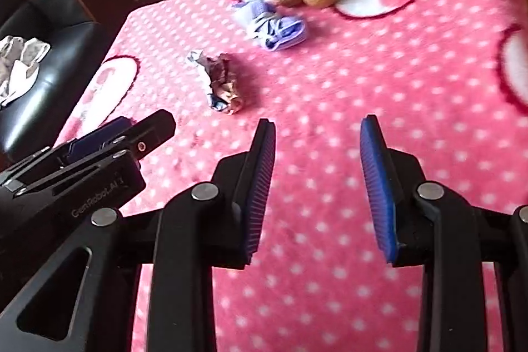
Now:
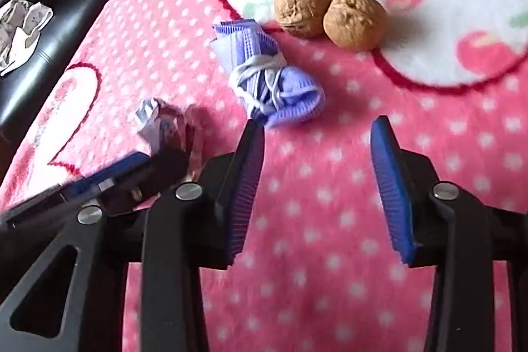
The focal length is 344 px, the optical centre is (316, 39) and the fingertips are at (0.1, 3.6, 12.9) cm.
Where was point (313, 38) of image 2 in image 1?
[295, 5]
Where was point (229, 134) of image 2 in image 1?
[250, 63]
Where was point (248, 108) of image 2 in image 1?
[262, 42]
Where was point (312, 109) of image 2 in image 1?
[299, 34]
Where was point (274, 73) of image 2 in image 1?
[276, 20]
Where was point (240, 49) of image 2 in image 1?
[254, 10]
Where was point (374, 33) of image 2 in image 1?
out of view
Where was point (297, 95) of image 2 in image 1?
[290, 26]
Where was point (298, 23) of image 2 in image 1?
out of view
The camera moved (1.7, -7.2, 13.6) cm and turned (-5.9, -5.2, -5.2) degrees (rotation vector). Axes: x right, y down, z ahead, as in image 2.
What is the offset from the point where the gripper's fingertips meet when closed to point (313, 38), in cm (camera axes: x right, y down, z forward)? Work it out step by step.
Same point in image 1: (295, 5)
Lens distortion: small
Without the rotation = (295, 5) rotated by (5.9, 5.2, 5.2) degrees = (331, -32)
Shift in y = -32 - 38 = -70 px
Pixels from centre = -32 - 39 = -71 px
Depth = (focal length * move down - pixels from centre * move ahead) / shift = (344 * (-7.2) - (-71) * 13.6) / (-70) = (-2476.8 - (-965.6)) / (-70) = -1511.2 / (-70) = 21.6 cm
Right of the camera = (x - centre x) * depth / focal length = (313 - 316) * 21.6 / 344 = -0.2 cm
Down from the camera = (y - centre y) * depth / focal length = (38 - 39) * 21.6 / 344 = -0.1 cm
From the fingertips = (right, down, depth) - fingertips = (-0.2, -0.1, 21.6) - (0.1, 3.6, 12.9) = (-0.3, -3.7, 8.7) cm
Between the fingers? no
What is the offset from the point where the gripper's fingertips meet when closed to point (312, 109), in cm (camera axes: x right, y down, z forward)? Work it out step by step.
Same point in image 1: (299, 34)
Lens distortion: small
Without the rotation = (299, 34) rotated by (5.9, 5.2, 5.2) degrees = (332, -2)
Shift in y = -2 - 109 = -111 px
Pixels from centre = -2 - 39 = -41 px
Depth = (focal length * move down - pixels from centre * move ahead) / shift = (344 * (-7.2) - (-41) * 13.6) / (-111) = (-2476.8 - (-557.6)) / (-111) = -1919.2 / (-111) = 17.3 cm
Right of the camera = (x - centre x) * depth / focal length = (312 - 316) * 17.3 / 344 = -0.2 cm
Down from the camera = (y - centre y) * depth / focal length = (109 - 39) * 17.3 / 344 = 3.5 cm
From the fingertips = (right, down, depth) - fingertips = (-0.2, 3.5, 17.3) - (0.1, 3.6, 12.9) = (-0.3, -0.1, 4.4) cm
Between the fingers? no
